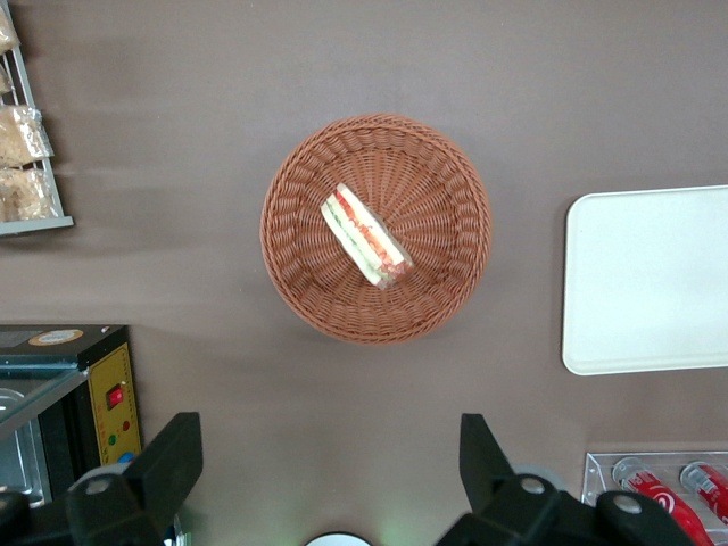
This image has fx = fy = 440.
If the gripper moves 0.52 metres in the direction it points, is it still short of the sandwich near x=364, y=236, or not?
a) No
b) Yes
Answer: a) No
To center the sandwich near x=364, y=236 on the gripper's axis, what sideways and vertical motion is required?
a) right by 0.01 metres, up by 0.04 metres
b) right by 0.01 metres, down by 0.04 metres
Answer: a) right by 0.01 metres, up by 0.04 metres
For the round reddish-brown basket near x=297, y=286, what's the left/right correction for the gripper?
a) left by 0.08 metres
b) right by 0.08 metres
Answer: a) left by 0.08 metres
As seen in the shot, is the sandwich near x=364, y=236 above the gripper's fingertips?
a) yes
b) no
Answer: a) yes
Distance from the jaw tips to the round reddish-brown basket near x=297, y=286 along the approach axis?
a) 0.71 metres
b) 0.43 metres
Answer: b) 0.43 metres
